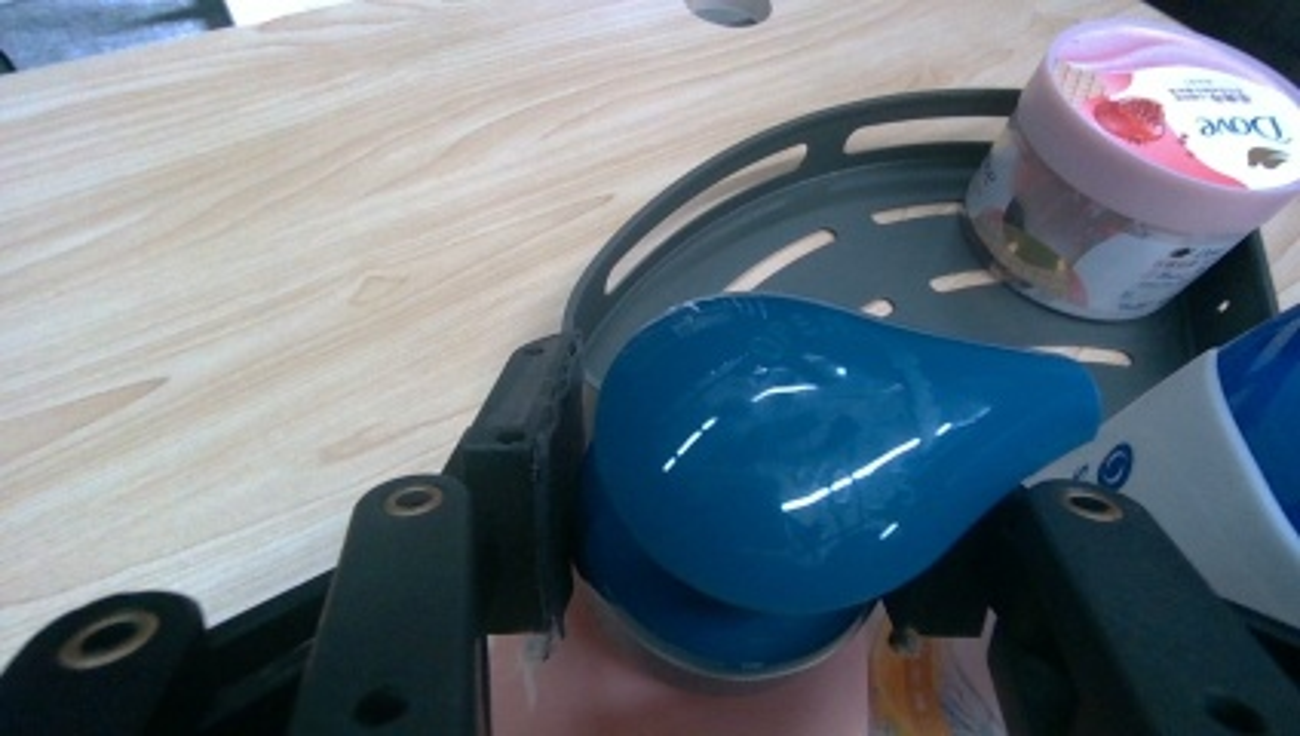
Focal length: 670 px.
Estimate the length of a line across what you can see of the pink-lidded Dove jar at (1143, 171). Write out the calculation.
Actual span ≈ 11.2 cm
Edges: (1064, 311), (1216, 45)
Span in pixels = √((1216 - 1064)² + (311 - 45)²) = 306 px
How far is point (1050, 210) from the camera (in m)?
0.24
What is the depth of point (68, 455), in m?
0.20
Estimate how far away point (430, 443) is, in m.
0.21
